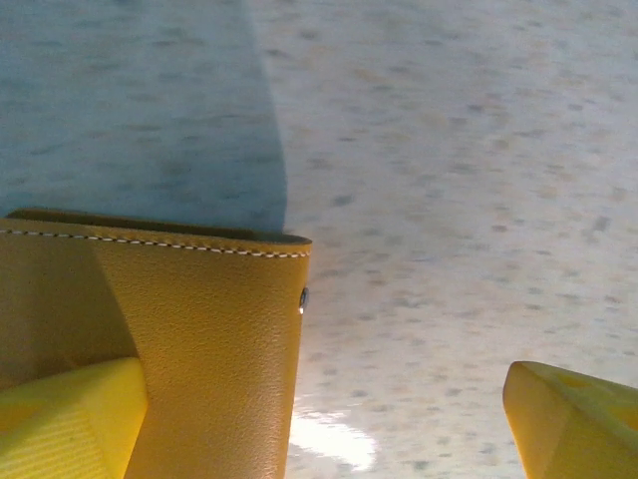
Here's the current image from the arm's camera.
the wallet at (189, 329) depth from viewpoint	91 mm.
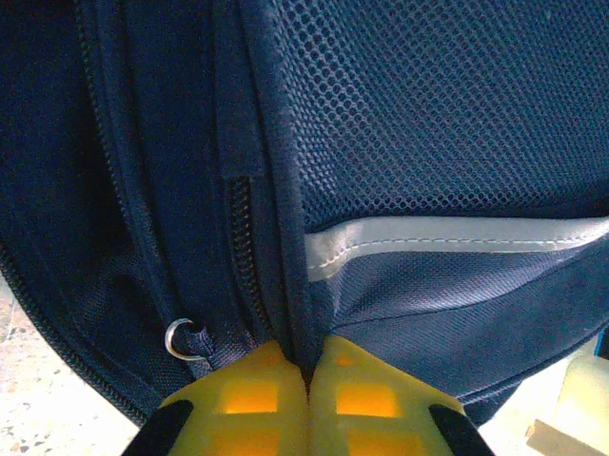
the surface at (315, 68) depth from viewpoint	73 mm.
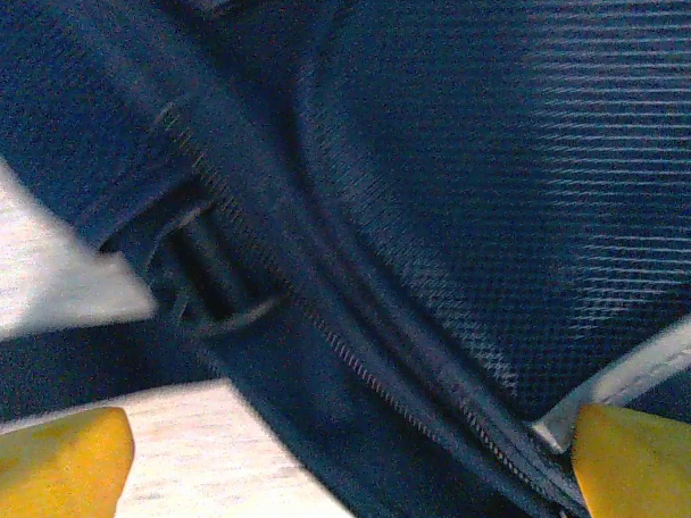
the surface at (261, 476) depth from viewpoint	140 mm.
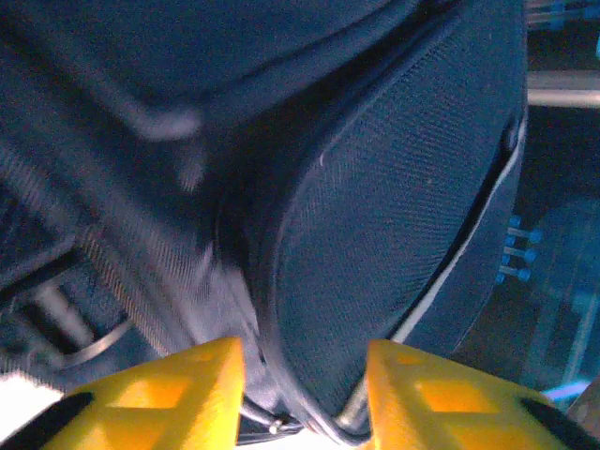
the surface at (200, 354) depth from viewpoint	80 mm.
